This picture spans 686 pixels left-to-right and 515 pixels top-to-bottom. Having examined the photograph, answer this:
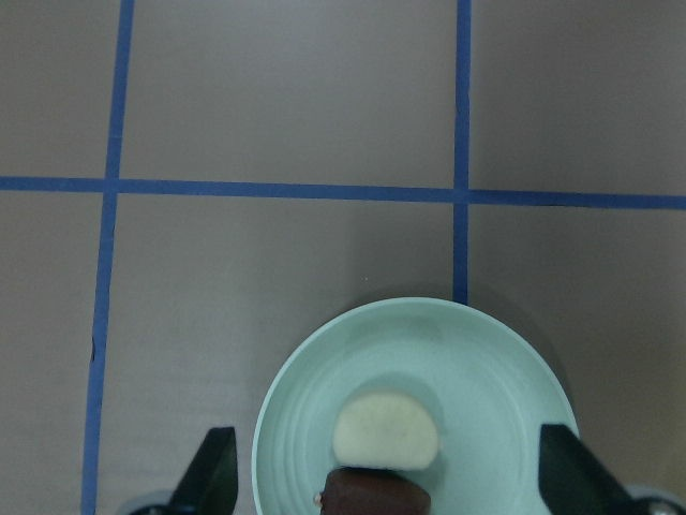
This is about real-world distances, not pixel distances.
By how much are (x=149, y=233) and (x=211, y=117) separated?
0.302 ft

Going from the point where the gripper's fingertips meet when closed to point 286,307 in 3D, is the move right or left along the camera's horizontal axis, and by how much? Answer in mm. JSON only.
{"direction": "left", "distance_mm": 53}

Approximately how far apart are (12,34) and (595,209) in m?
0.43

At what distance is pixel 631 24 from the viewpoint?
0.35m

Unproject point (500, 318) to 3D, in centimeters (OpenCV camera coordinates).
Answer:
(10.2, 4.1, 33.2)

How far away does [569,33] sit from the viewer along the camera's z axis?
1.142 ft

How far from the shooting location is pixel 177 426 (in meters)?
0.33

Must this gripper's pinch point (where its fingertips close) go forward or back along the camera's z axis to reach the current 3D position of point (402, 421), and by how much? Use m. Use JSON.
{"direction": "forward", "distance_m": 0.142}

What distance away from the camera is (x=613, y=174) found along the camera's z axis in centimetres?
33.9

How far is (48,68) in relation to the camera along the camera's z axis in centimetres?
35.6

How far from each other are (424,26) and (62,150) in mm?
271

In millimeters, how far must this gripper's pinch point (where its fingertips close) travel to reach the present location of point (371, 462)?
156

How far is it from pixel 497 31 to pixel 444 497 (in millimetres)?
319

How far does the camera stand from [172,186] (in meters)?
0.35

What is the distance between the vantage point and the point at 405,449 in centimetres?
30.0

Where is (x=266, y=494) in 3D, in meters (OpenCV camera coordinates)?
(-0.050, 0.146, 0.305)

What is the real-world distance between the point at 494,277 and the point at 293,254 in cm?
13.7

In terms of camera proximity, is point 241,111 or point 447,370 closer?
point 447,370

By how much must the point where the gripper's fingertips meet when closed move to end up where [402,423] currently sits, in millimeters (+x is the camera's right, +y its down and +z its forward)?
(22, 43, 142)

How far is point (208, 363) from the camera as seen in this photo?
0.33 metres

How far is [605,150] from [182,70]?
30.1 centimetres

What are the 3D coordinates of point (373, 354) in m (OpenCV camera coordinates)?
(0.017, 0.065, 0.328)

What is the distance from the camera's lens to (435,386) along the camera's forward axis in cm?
32.7

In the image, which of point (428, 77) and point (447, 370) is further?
point (428, 77)
